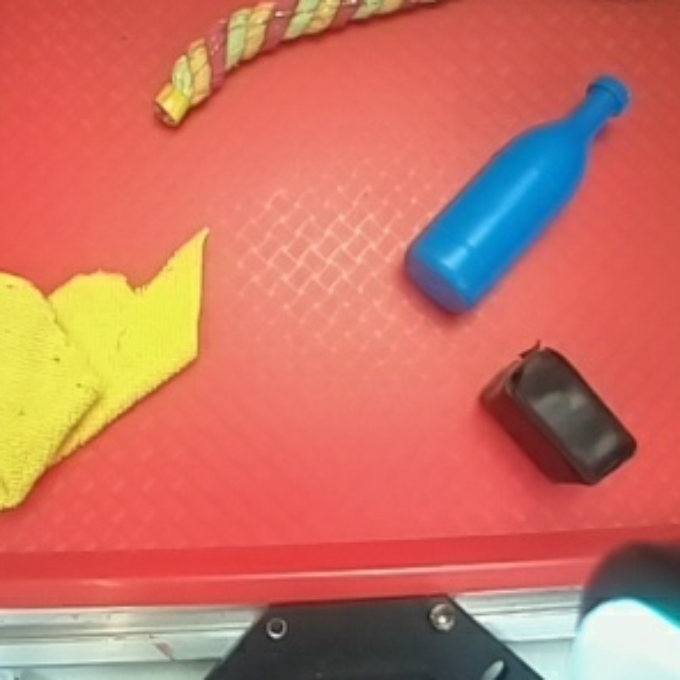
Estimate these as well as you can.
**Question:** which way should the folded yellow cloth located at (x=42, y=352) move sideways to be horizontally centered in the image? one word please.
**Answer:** right

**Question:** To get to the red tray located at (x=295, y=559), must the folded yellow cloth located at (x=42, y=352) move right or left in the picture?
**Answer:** right

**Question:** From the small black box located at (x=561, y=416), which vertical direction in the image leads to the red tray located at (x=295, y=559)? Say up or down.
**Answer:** down

